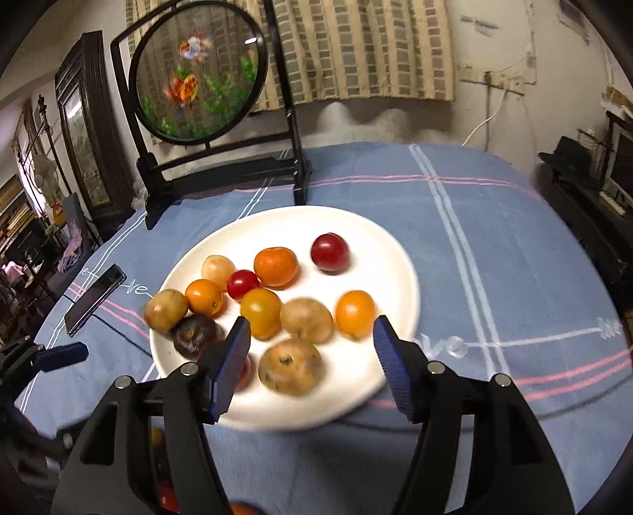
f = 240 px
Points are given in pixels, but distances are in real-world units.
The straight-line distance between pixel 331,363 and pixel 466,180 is 353 mm.
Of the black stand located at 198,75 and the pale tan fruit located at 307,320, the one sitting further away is the black stand.
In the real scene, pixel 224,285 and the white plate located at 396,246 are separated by 175 mm, point to point.
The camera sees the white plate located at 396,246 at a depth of 224 mm.
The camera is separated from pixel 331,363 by 176 mm.
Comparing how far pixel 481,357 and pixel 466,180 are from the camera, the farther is pixel 466,180.
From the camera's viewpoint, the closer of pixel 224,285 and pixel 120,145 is pixel 224,285.
